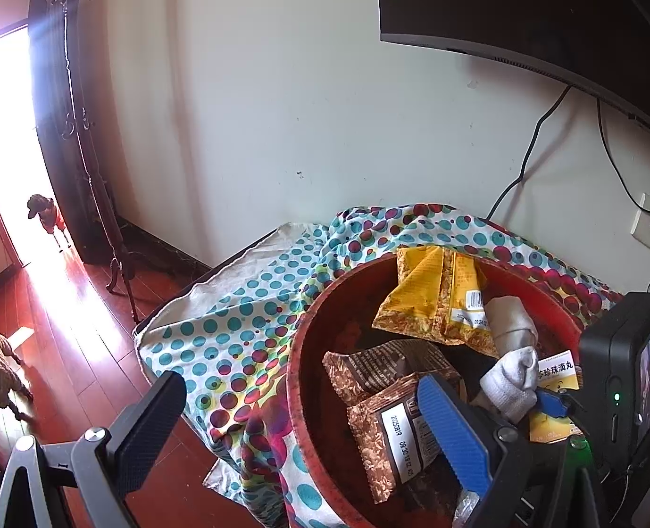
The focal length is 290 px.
closer to viewer the polka-dot cloth at x=231, y=330 vs the coat stand at x=89, y=174: the polka-dot cloth
pixel x=429, y=190 distance from lens: 52.9 cm
pixel x=261, y=291 vs pixel x=522, y=298 nearer: pixel x=522, y=298
pixel x=72, y=244 z distance from camera: 161.1 cm
pixel x=367, y=115 z-depth: 52.2 cm
range pixel x=72, y=244 to the polka-dot cloth at x=231, y=330: 213.8 cm
